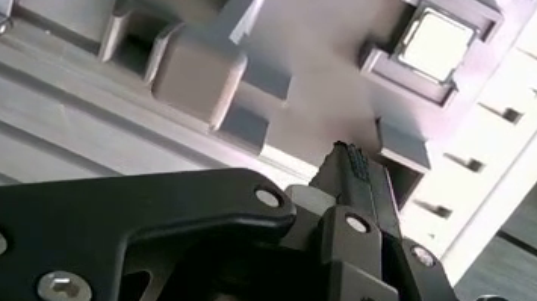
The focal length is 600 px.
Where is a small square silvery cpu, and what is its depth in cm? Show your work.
Position in the image: (434, 44)
Opposite edges: (406, 30), (463, 59)
Apparent size = sqrt((463 - 406)^2 + (59 - 30)^2) = 64 px
True size ≈ 3.6 cm
Distance from the camera = focal length * true size / apparent size = 600 * 3.6 / 64 = 33.8 cm
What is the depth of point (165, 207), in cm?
9.9
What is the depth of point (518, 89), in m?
0.368
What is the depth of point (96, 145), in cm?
40.1
